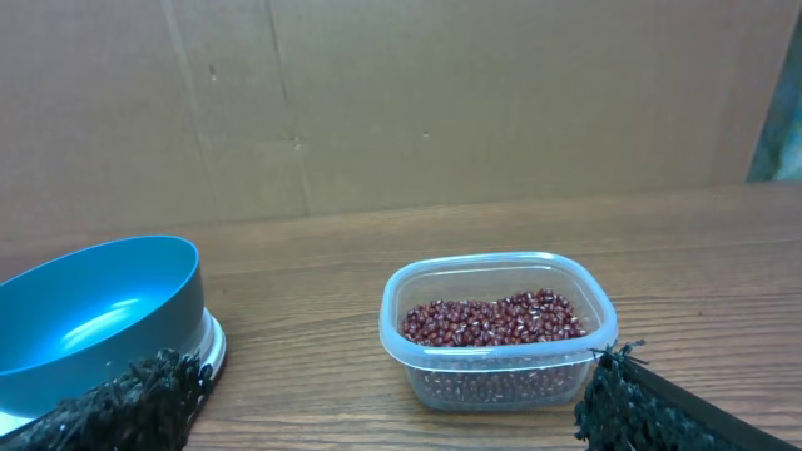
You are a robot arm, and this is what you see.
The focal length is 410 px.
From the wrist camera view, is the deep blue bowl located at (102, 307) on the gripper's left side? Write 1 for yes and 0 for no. 1
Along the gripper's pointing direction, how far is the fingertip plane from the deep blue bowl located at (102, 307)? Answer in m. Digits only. 0.231
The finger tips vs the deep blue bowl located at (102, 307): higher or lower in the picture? lower
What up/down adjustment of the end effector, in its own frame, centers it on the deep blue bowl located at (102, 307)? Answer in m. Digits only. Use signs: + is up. -0.153
